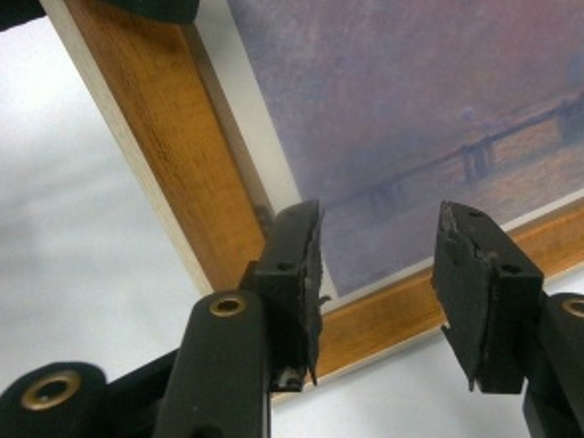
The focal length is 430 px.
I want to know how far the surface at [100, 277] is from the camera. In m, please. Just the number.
0.251
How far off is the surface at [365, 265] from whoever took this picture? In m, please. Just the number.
0.177
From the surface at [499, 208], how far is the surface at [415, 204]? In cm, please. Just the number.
4.1
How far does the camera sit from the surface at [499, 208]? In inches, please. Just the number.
7.0
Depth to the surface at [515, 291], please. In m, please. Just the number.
0.067
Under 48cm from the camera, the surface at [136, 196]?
Yes
